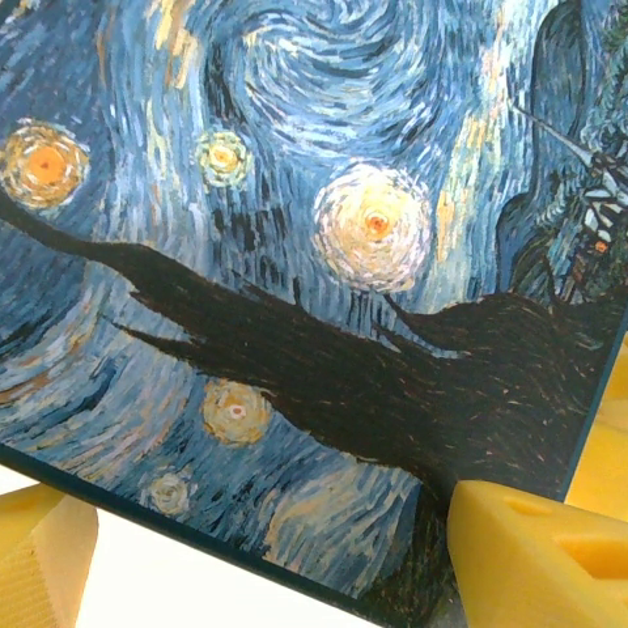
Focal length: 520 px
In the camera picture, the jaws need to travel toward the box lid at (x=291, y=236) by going up.
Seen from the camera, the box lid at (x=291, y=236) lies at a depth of 9 cm.
